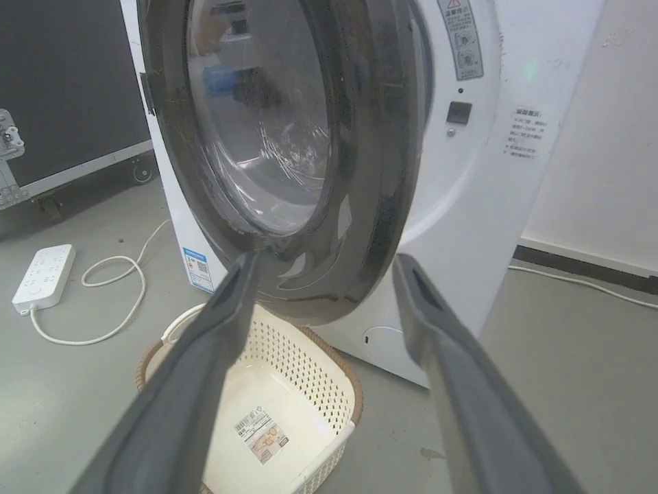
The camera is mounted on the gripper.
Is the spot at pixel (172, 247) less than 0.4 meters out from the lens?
No
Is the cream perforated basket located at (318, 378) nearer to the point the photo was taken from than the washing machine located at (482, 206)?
No
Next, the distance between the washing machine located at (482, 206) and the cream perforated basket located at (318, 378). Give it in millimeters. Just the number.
361
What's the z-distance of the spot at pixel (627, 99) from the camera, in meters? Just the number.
0.689
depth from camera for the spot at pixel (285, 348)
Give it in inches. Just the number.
23.2
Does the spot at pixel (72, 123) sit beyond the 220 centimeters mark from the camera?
No
